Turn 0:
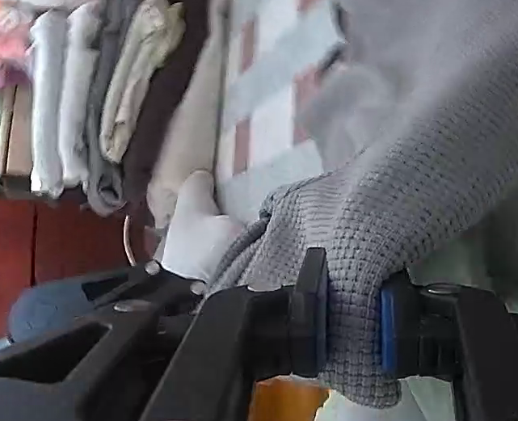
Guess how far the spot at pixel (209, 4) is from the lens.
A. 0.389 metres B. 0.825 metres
B
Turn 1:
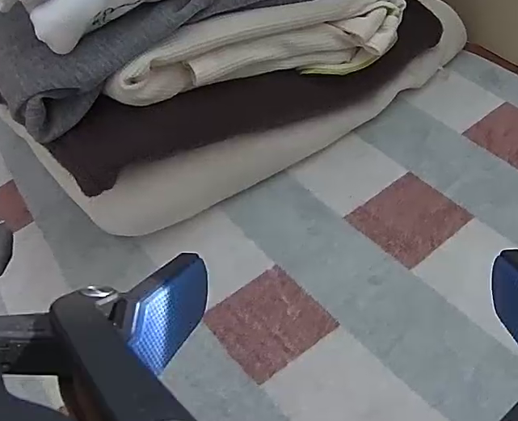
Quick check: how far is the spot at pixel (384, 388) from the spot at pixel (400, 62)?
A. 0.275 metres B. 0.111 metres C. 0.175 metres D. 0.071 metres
A
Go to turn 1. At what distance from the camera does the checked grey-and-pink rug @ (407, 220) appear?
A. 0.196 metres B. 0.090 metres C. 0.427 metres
C
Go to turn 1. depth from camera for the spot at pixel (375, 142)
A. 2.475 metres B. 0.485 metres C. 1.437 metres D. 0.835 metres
B
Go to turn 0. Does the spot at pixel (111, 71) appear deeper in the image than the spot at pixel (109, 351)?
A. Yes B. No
A
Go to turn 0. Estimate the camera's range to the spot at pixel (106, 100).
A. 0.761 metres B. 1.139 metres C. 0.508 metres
A
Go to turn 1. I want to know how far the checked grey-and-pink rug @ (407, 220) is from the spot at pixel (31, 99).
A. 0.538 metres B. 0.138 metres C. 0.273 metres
C
